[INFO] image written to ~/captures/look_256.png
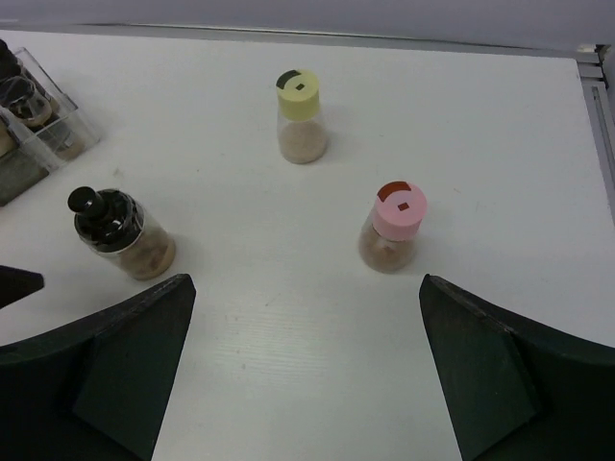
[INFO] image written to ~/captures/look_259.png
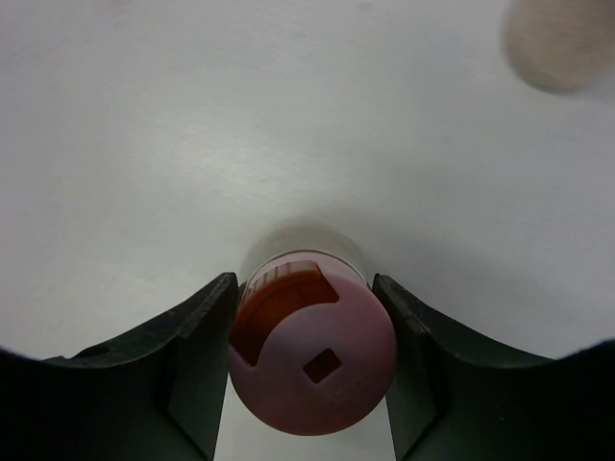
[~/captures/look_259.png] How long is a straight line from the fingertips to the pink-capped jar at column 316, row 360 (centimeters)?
Approx. 4.7 centimetres.
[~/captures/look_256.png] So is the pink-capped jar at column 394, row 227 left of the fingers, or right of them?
Right.
